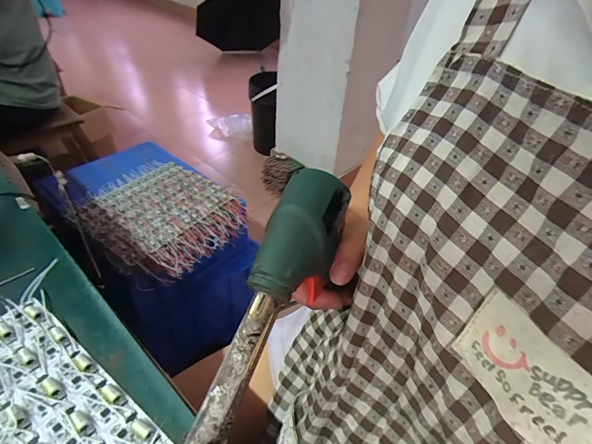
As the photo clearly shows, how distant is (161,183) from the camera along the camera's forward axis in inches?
35.77

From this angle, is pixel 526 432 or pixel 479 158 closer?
pixel 526 432

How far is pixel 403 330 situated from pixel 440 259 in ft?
0.187

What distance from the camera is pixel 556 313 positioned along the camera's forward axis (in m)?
0.130

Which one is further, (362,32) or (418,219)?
(362,32)

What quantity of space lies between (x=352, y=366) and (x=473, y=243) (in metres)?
0.121

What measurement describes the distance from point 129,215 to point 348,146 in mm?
1119

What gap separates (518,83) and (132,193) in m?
0.870

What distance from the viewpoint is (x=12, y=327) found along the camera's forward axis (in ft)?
0.878

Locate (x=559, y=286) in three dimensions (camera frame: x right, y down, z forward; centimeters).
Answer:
(9.9, 2.4, 13.0)

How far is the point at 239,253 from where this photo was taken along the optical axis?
1.016m

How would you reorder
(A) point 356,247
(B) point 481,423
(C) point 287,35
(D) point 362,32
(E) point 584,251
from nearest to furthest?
1. (E) point 584,251
2. (B) point 481,423
3. (A) point 356,247
4. (D) point 362,32
5. (C) point 287,35

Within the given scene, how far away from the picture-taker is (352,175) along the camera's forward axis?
1761mm

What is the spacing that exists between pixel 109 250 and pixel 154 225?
10.3 cm

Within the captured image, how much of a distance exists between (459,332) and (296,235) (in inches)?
3.81

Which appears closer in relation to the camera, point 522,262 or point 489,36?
point 522,262

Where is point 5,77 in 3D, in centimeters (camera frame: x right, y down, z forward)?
(-85.5, -42.6, 101.0)

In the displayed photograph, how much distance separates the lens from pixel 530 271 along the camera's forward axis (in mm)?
142

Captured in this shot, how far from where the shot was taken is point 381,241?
20.6cm

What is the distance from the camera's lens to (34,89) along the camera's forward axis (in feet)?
3.580

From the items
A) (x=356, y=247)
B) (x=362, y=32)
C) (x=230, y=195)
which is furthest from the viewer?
(x=362, y=32)

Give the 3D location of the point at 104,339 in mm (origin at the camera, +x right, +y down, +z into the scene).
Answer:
(-148, 91, 266)

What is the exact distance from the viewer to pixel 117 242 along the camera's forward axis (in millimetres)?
725
